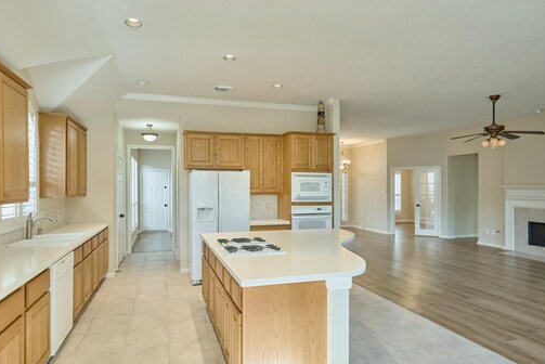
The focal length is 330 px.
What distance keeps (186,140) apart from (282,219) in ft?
6.66

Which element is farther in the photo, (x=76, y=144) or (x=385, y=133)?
(x=385, y=133)

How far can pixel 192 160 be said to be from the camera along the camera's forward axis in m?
4.95

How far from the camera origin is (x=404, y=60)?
3.85 m

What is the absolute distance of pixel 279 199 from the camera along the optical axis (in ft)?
18.9

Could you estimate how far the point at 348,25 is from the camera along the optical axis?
2.97 meters

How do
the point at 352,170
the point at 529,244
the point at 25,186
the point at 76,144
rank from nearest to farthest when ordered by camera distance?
the point at 25,186 < the point at 76,144 < the point at 529,244 < the point at 352,170

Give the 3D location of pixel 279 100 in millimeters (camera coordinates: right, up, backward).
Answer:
(92, 1339, -5436)

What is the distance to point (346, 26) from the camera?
299 centimetres

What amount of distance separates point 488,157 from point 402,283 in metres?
5.03

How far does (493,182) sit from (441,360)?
669 centimetres

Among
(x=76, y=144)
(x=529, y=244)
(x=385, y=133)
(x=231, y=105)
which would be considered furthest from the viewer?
(x=385, y=133)

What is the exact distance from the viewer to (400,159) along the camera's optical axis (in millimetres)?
9920

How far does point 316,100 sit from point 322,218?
1.93 metres

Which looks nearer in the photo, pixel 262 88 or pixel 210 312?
pixel 210 312

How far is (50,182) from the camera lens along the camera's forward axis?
12.2 ft

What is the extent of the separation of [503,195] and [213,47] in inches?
297

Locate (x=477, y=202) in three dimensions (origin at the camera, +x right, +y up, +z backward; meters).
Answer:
(5.67, -0.57, -9.61)

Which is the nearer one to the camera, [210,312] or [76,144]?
[210,312]

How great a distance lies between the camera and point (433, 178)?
9635 mm

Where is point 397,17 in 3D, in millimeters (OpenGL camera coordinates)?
(1038, 1380, -2878)

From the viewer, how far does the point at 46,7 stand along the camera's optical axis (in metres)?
2.27

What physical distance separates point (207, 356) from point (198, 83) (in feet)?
11.1
